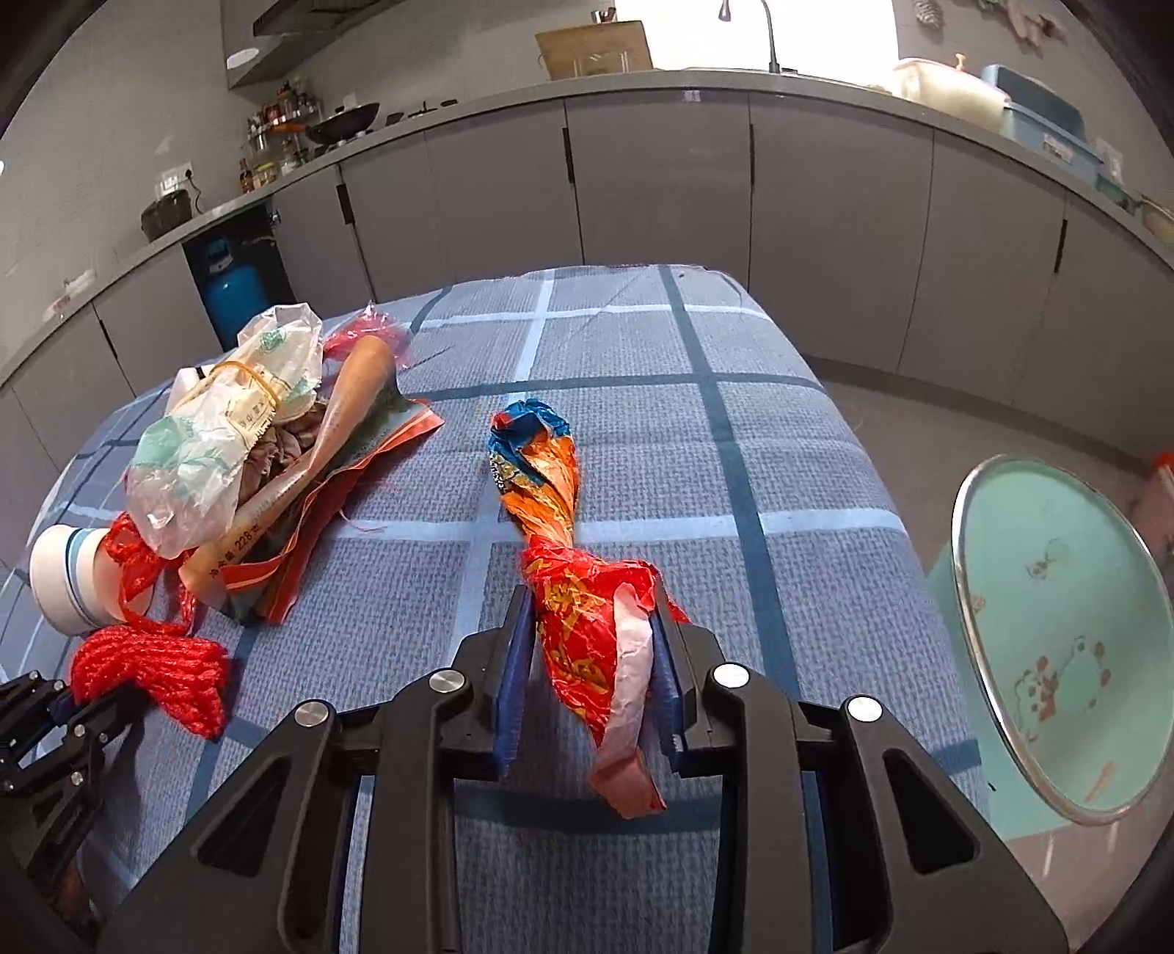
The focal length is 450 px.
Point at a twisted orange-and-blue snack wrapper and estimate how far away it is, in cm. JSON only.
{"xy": [593, 604], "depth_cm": 10.3}
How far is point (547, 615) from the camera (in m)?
0.106
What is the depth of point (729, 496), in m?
0.181
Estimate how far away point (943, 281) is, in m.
0.736
